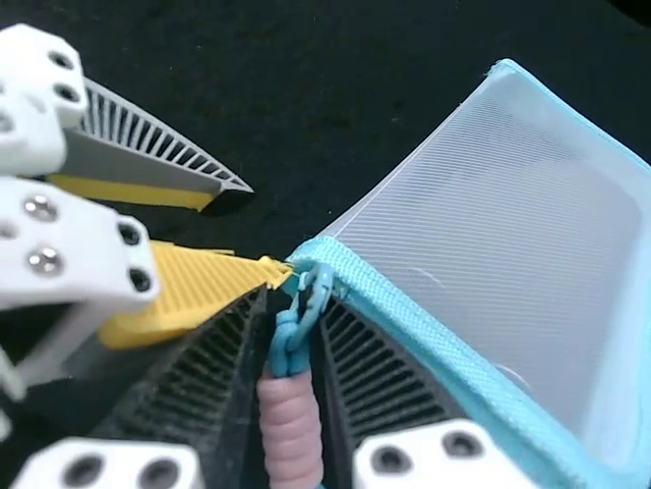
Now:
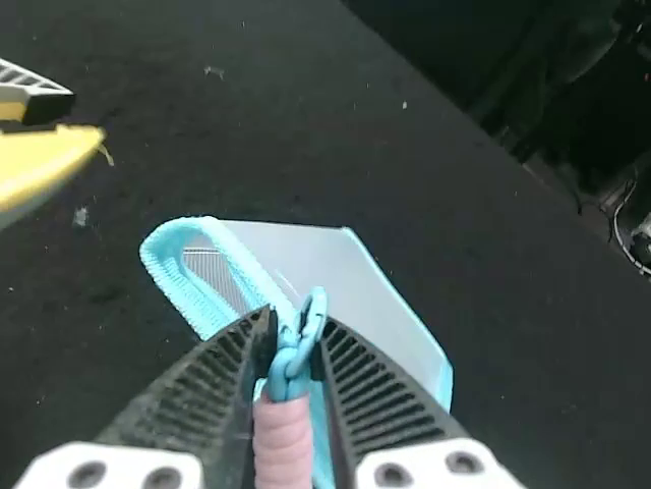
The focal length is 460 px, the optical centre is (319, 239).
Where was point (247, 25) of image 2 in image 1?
out of view
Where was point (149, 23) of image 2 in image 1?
out of view
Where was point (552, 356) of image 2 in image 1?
out of view
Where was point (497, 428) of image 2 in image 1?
out of view
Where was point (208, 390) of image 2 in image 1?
on the gripper
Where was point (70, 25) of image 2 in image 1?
out of view
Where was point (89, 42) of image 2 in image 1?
out of view
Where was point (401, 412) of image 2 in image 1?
on the gripper
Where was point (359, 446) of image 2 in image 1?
on the gripper
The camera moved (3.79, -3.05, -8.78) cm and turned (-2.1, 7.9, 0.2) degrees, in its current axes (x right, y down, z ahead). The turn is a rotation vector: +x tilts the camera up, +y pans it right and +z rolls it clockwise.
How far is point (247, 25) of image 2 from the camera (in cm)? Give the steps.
In image 1: out of view, so can't triangulate
Estimated depth ≈ 45.9 cm
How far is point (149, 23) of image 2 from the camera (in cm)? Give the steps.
In image 1: out of view, so can't triangulate
Estimated depth ≈ 42.6 cm
